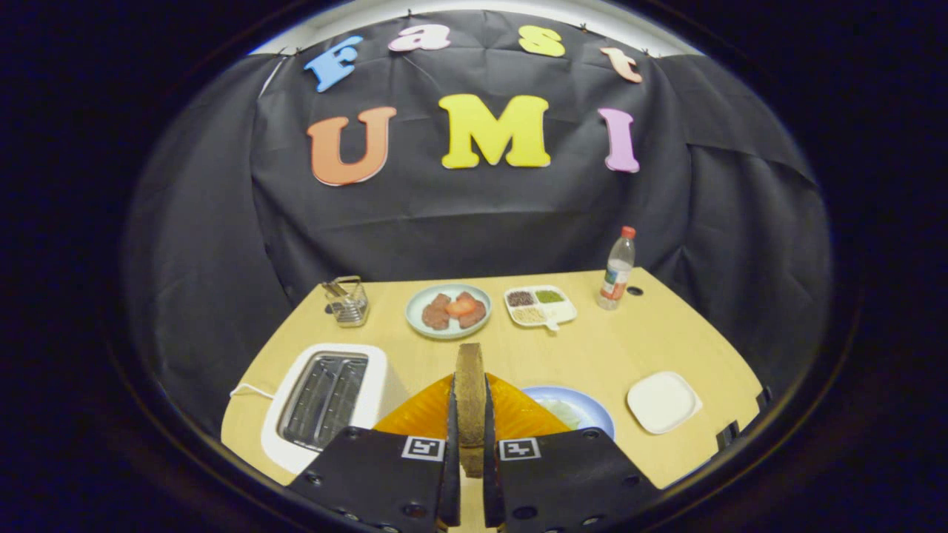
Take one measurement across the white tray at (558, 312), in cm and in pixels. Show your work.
Actual size ≈ 17.0 cm
Opposite edges: (506, 307), (575, 307)
Size in pixels = 575 - 506 = 69 px
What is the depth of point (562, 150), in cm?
69.1
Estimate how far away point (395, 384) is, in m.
0.22
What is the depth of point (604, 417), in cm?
24.4
